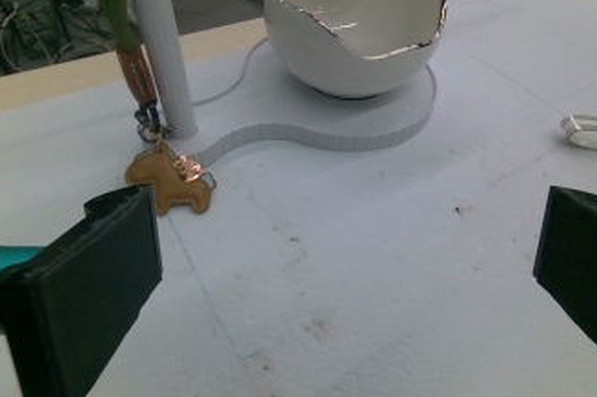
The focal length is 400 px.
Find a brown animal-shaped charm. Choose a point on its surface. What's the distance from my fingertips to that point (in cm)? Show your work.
Where the fingertips would meet: pixel (341, 204), depth ≈ 11.4 cm
Brown animal-shaped charm: pixel (170, 183), depth ≈ 25.3 cm
Ahead = object depth - fingertip depth = 25.3 - 11.4 = 13.9 cm
Right of the fingertips ≈ -9.8 cm
Down from the fingertips ≈ -0.5 cm
Total distance = √(ahead² + right² + down²) = √(13.9² + (-9.8)² + (-0.5)²) = 17.0 cm
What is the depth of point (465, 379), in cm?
19.8
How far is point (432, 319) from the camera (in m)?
0.217
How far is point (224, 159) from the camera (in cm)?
28.5
